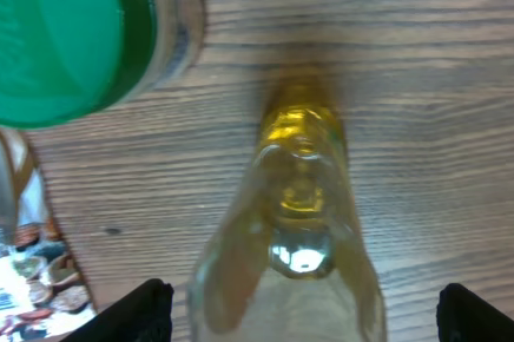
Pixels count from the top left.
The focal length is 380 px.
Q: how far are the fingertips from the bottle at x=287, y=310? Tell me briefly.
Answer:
roughly 2.0 cm
